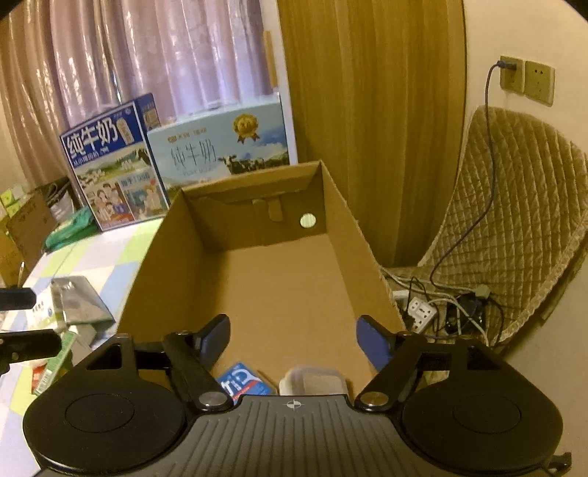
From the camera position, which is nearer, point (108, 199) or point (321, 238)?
point (321, 238)

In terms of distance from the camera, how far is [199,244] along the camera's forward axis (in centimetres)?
42.7

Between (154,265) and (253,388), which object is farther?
(154,265)

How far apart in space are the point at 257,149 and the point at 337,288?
12.25 inches

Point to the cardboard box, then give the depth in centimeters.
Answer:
[287,279], 39.0 centimeters

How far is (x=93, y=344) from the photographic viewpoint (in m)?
0.329

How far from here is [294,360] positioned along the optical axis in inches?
11.48

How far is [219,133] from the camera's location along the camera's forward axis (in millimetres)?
474

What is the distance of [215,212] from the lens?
404mm

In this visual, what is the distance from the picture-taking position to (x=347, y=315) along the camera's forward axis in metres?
0.328

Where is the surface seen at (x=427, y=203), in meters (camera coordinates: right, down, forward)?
(0.433, -0.165, 0.797)

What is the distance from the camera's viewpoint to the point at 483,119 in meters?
0.482

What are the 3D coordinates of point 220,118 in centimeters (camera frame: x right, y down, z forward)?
(-13.5, -25.3, 45.6)

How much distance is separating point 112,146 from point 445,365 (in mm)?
629

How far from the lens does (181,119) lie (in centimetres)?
47.9

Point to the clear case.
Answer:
(312,380)

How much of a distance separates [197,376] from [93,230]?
0.714 metres

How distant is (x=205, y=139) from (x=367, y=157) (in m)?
0.421

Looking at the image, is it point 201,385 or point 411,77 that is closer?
point 201,385
